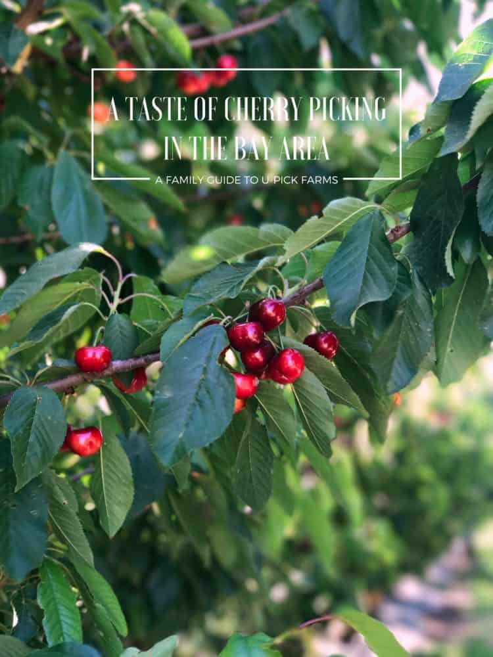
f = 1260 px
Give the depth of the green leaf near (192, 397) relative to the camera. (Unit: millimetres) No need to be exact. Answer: 809
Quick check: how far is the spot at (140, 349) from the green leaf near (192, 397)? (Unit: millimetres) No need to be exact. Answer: 99
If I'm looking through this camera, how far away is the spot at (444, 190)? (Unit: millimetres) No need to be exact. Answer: 844
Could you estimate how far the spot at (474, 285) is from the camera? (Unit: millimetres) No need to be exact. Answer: 918
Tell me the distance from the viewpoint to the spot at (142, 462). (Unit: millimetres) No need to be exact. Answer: 1125
